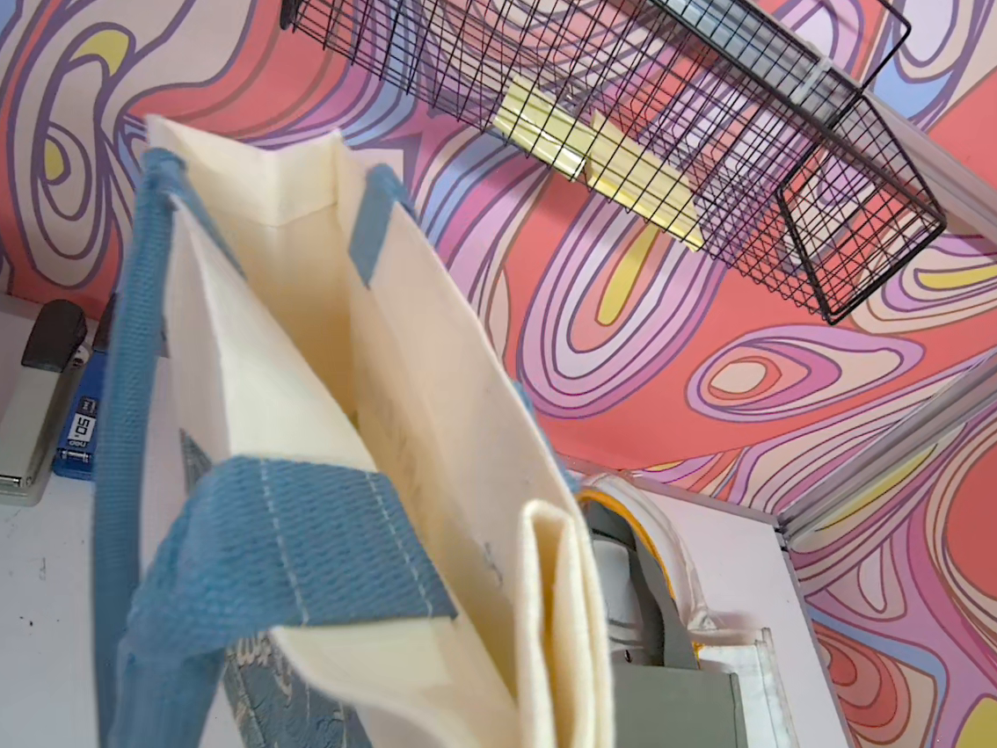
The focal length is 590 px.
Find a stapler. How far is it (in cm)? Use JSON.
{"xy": [33, 406], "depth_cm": 43.6}
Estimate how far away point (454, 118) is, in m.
0.475
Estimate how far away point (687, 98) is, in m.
0.478
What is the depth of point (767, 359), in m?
0.699
